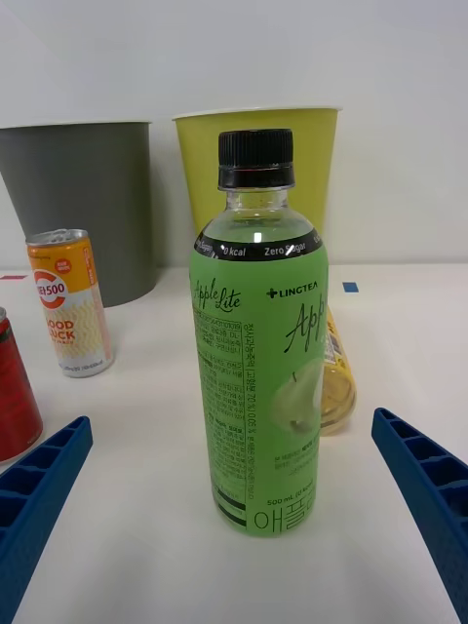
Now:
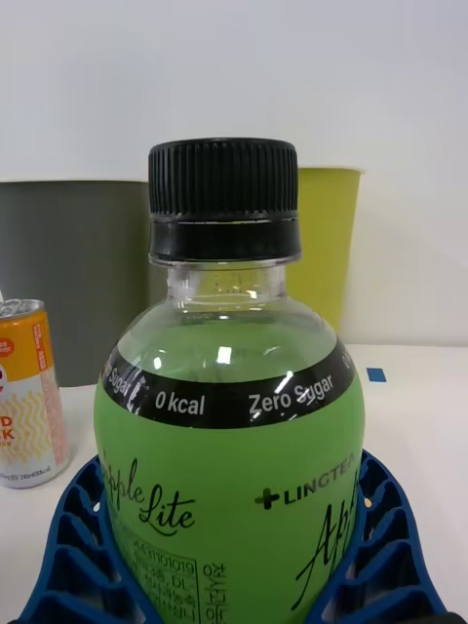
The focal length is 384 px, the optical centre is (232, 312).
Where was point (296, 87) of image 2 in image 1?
[279, 24]
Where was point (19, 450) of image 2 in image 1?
[79, 347]
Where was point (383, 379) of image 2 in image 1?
[356, 290]
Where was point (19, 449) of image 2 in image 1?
[80, 346]
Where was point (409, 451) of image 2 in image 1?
[375, 337]
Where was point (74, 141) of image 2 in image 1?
[69, 81]
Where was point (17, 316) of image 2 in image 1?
[68, 241]
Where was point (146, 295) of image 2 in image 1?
[151, 227]
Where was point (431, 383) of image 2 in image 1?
[395, 291]
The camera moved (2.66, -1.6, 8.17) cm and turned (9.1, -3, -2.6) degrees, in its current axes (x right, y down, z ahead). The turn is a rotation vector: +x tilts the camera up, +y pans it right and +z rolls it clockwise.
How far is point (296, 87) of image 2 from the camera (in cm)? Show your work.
Match in image 1: (279, 24)
Lens distortion: too large to triangulate
Depth ≈ 46.1 cm
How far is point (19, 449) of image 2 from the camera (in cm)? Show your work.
Match in image 1: (80, 346)
Lens distortion: small
Corrected for the turn = (80, 346) rotated by (-9.1, 3, 2.6) degrees = (97, 401)
Shift in x = 97 - 19 = 78 px
Pixels from centre = 97 - 232 = -135 px
Depth = (focal length × move right - pixels from centre × move ahead) / shift = (384 × 2.66 - (-135) × 8.17) / 78 = (1021.44 - (-1102.95)) / 78 = 2124.39 / 78 = 27.2 cm
